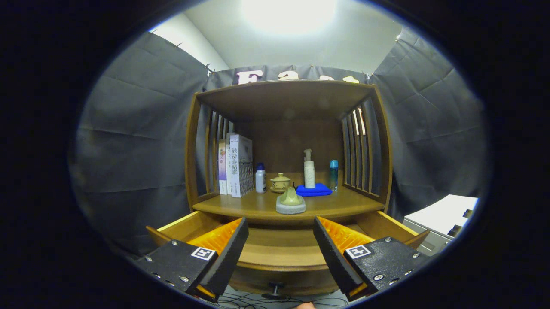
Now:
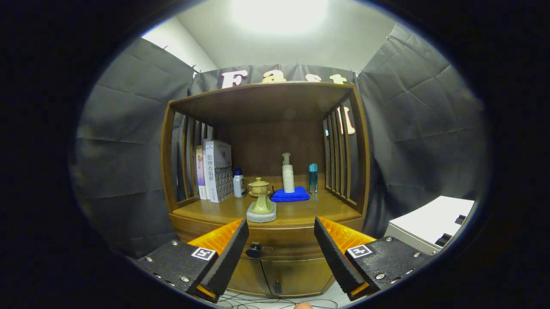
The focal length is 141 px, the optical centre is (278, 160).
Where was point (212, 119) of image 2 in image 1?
[234, 114]
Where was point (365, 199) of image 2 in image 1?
[388, 191]
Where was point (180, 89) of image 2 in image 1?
[196, 87]
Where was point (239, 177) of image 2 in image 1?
[262, 172]
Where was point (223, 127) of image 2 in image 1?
[244, 123]
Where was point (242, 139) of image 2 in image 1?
[263, 135]
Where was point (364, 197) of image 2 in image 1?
[387, 189]
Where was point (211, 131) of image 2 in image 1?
[231, 127]
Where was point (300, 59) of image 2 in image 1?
[313, 61]
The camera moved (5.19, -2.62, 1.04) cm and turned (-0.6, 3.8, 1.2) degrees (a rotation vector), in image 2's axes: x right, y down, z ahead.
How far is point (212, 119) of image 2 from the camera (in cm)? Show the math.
In image 1: (234, 114)
Lens distortion: too large to triangulate
Depth by eye: about 50.7 cm
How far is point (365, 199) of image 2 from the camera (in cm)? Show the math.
In image 1: (388, 191)
Lens distortion: too large to triangulate
Depth by eye: about 27.1 cm
